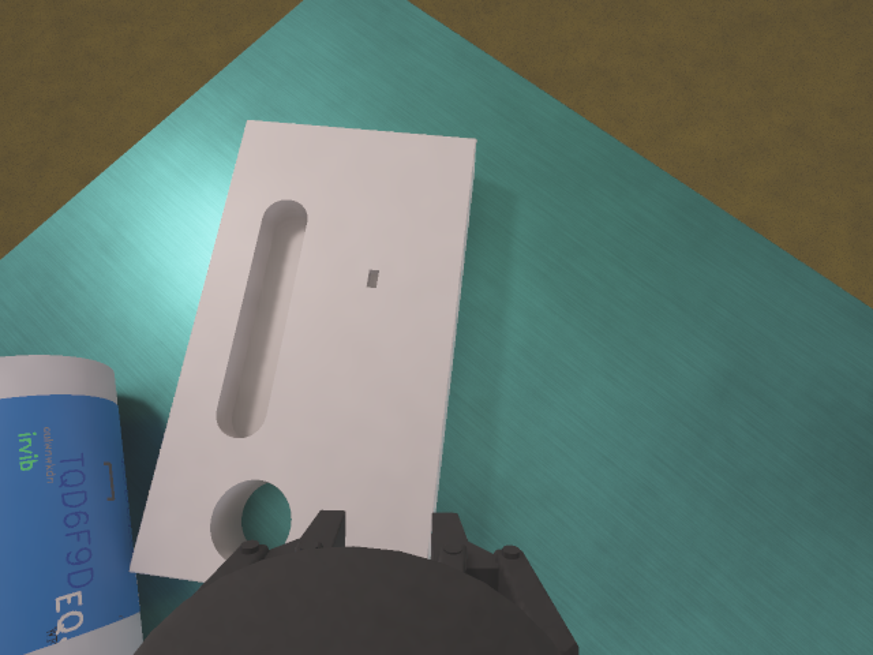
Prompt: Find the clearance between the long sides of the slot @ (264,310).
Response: approximately 0.8 inches

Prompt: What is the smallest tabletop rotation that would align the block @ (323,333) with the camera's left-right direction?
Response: approximately 83°

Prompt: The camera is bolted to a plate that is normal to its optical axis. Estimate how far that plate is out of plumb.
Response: approximately 73°

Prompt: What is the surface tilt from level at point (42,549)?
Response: approximately 46°

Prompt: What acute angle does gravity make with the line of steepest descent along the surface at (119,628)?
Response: approximately 5°

